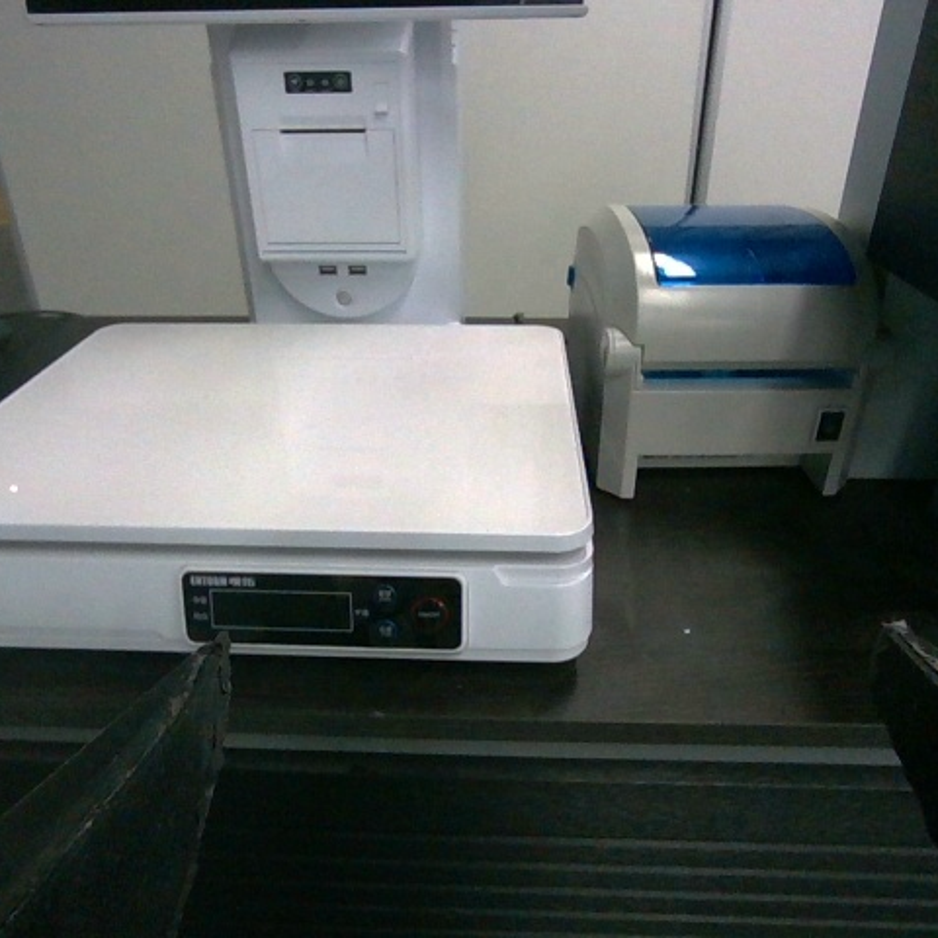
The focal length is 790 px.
fingertips to the blue-lidded label printer located at (739, 342), forward component along the tool axis only, in centimeters?
=> 39.4
Could you work out how far sideways the hand must move to line up with the blue-lidded label printer located at (739, 342), in centimeters? Count right as positive.
=> 14.9
